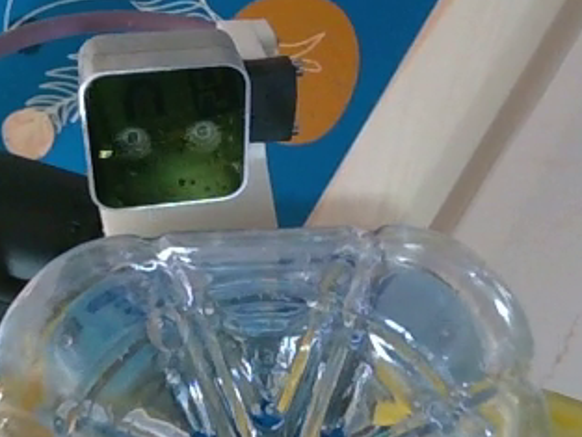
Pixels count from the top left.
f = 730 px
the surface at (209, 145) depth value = 18.9 centimetres
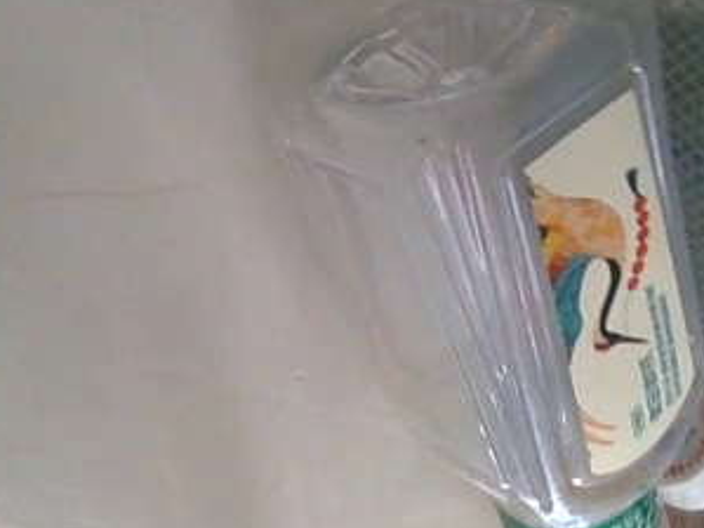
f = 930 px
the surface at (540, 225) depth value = 14.6 centimetres
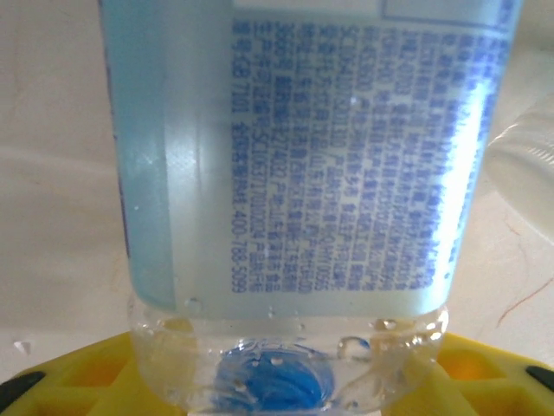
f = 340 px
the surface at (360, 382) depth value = 6.5 centimetres
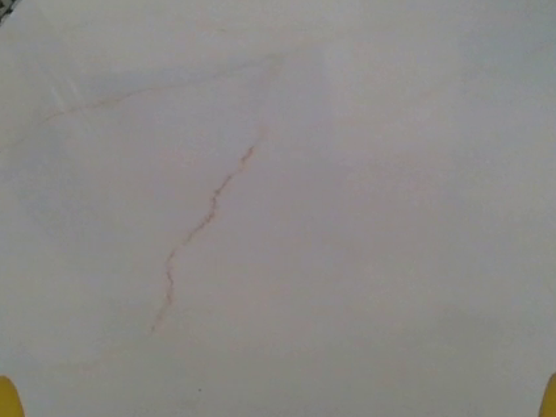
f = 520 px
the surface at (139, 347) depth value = 17.6 centimetres
